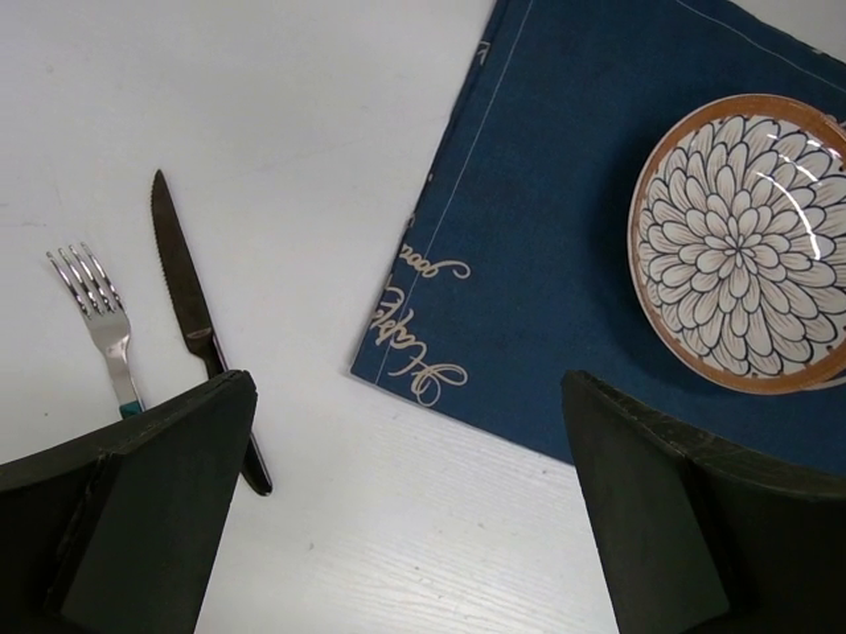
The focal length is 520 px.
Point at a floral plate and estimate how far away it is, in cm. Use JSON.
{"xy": [738, 214], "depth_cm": 37.5}
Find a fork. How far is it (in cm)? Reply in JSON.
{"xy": [95, 296], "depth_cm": 31.8}
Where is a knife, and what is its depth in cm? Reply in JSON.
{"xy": [180, 274], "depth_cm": 32.4}
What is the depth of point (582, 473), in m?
0.14
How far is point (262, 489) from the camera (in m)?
0.33
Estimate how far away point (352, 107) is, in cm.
34.5
